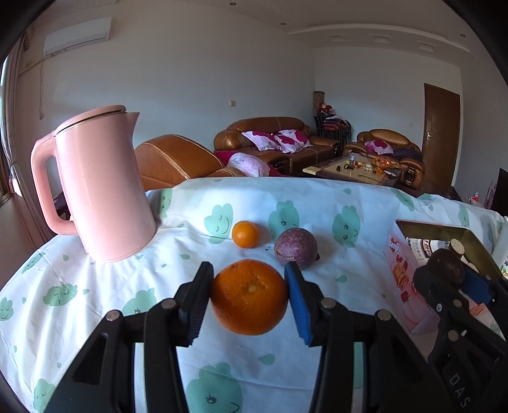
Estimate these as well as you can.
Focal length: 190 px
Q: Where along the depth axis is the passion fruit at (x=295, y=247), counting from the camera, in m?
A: 0.206 meters
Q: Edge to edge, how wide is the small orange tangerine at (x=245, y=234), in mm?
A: 37 millimeters
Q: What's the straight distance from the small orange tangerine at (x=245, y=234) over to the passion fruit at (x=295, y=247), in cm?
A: 6.9 centimeters
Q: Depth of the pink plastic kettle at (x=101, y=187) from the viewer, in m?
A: 0.198 meters
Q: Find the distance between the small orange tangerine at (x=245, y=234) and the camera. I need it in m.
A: 0.247 meters
